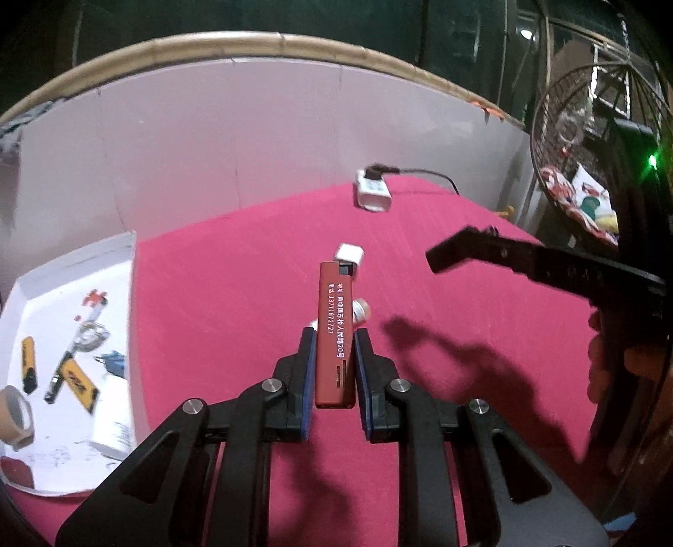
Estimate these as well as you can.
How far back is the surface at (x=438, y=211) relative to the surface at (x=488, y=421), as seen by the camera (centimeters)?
39.0

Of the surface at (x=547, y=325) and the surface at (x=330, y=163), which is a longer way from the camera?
surface at (x=330, y=163)

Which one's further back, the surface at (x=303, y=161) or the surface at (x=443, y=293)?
surface at (x=303, y=161)

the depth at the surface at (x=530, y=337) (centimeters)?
22.8

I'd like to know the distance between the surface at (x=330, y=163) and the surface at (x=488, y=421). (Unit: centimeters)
48.1

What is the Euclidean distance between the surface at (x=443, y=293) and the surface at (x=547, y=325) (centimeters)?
15.6

